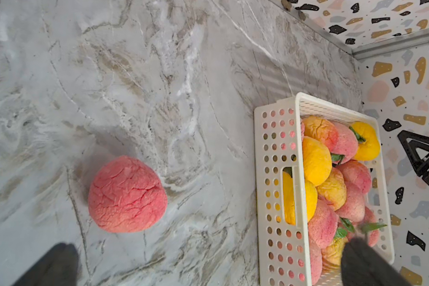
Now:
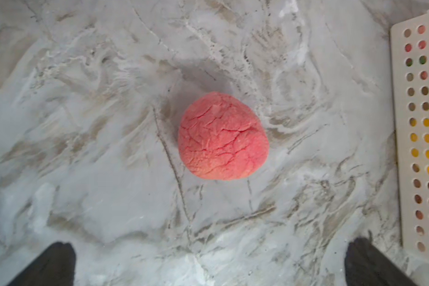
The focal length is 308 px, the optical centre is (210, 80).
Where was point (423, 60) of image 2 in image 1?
[274, 135]
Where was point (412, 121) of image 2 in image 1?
[267, 181]
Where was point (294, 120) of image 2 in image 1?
[184, 180]
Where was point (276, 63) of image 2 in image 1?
[172, 132]
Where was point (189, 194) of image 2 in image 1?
[92, 249]
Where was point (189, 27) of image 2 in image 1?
[105, 99]
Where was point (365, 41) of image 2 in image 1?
[237, 118]
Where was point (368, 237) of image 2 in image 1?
[235, 279]
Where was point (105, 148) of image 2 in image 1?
[15, 207]
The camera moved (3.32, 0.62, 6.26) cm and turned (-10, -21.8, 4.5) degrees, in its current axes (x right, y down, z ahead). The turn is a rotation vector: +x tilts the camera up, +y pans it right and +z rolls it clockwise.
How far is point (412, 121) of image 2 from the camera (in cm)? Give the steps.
In image 1: (267, 181)
Lens distortion: small, but non-square pixels can throw off triangulation
Depth: about 32.0 cm
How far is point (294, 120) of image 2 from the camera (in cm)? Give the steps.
In image 1: (184, 180)
Lens distortion: small, but non-square pixels can throw off triangulation
Depth: about 28.9 cm
